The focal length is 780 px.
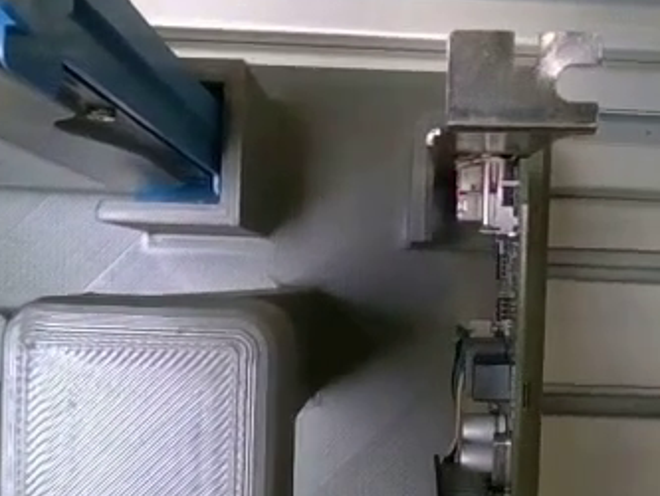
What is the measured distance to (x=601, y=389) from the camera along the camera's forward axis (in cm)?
21.3

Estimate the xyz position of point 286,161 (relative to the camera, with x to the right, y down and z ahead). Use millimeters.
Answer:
(-11, -23, 217)

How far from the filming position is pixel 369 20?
0.734 feet

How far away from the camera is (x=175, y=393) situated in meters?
0.074

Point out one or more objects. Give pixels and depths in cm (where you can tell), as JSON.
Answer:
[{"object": "grey holder", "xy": [427, 197], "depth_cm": 17.1}, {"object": "gpu", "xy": [510, 314]}]

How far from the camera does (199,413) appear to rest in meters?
0.073

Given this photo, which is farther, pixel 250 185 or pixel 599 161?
pixel 599 161

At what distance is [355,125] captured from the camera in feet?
0.710

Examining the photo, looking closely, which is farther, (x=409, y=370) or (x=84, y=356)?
(x=409, y=370)

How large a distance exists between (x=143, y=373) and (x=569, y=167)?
0.555 feet

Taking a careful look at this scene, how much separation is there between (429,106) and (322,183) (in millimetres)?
36

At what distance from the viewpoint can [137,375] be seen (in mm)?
74

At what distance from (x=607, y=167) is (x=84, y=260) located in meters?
0.147

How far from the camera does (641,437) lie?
211 millimetres

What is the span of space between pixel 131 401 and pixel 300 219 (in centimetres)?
14.4

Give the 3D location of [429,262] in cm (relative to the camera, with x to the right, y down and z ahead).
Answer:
(2.7, 0.4, 21.2)

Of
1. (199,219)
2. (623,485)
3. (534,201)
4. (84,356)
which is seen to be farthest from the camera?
(623,485)

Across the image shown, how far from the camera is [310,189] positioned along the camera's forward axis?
0.216 metres
